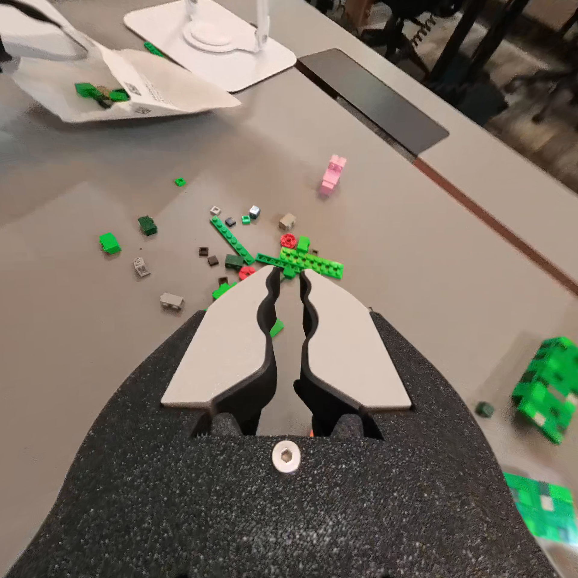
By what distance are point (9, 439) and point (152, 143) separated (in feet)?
0.939

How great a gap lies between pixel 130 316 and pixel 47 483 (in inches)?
4.33

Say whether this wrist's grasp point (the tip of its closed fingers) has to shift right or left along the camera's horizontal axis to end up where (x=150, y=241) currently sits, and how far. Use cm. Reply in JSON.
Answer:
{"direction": "left", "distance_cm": 12.9}

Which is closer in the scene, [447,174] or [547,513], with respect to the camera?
[547,513]

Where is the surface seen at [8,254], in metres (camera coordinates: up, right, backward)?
(0.029, -0.233, -0.201)

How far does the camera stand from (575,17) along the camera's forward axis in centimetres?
214.4

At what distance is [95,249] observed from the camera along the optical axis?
0.703 feet

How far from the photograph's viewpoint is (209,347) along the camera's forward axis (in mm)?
78

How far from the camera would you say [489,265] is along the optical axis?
273 mm

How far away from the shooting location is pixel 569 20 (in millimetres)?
2194

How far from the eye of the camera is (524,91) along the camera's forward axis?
2.055 metres

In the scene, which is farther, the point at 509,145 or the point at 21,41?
the point at 509,145

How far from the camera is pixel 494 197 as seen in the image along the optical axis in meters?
0.323

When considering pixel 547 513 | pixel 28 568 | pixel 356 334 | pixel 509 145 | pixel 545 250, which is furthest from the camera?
pixel 509 145

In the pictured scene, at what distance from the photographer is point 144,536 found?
39mm

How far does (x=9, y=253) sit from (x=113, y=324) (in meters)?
0.111

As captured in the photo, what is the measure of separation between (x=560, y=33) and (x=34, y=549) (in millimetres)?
4208

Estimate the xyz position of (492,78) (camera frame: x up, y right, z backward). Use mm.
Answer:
(1822, 1760, -2098)

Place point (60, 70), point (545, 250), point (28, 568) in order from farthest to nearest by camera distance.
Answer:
point (545, 250)
point (60, 70)
point (28, 568)

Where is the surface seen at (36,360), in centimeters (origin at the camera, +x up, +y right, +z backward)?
(-5.1, -18.2, -17.5)

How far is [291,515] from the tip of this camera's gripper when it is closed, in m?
0.113

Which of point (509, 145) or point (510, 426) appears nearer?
point (510, 426)

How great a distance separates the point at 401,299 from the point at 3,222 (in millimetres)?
368

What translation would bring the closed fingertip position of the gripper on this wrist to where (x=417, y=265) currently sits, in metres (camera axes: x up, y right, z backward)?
(0.015, 0.137, -0.115)

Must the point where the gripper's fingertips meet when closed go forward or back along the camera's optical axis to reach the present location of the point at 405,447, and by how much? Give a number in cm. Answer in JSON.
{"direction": "back", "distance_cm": 8.9}

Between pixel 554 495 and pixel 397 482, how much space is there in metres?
0.235

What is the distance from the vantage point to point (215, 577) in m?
0.036
